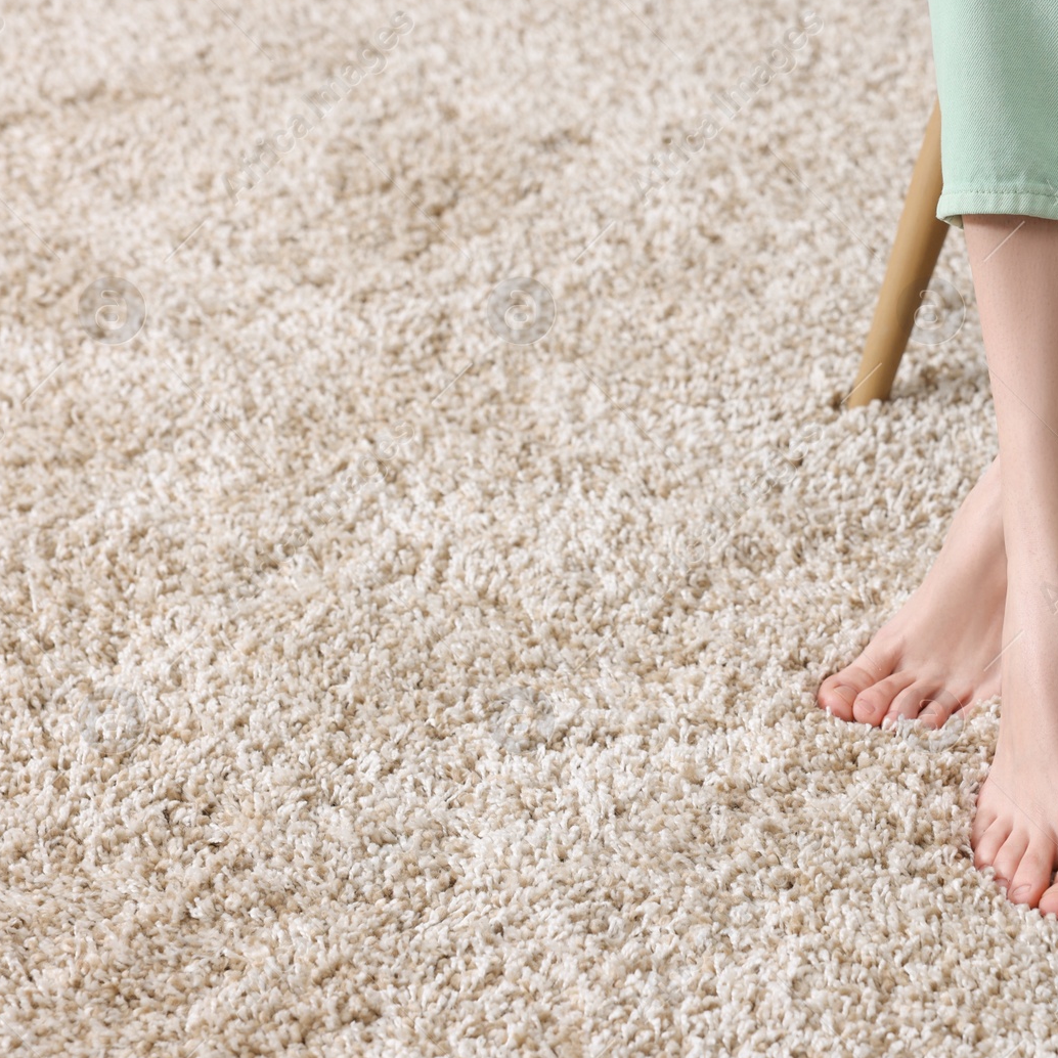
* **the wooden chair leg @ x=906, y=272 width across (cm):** 3
